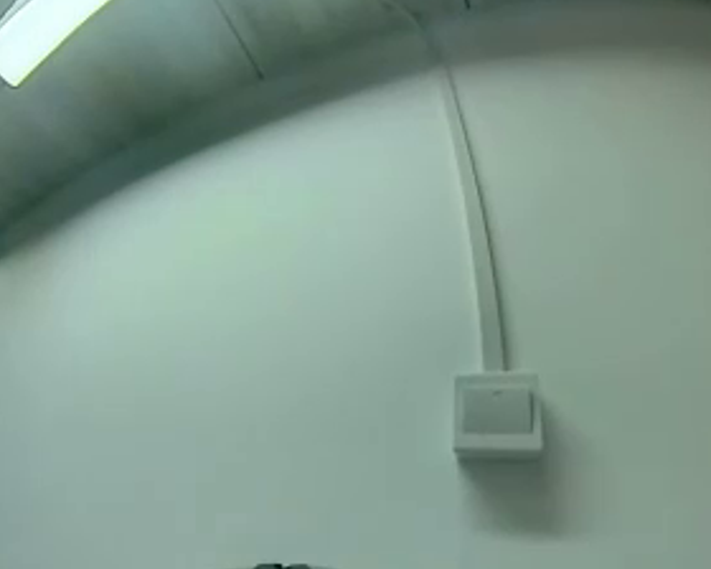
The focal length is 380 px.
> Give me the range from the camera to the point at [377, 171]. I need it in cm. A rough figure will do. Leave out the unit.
72
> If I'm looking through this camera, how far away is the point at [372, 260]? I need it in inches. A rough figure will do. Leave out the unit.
23
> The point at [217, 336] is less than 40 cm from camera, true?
Nope
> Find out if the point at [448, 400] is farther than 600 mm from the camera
Nope
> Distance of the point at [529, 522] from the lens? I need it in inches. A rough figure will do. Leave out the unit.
13
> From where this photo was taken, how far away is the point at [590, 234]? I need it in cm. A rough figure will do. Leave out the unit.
50
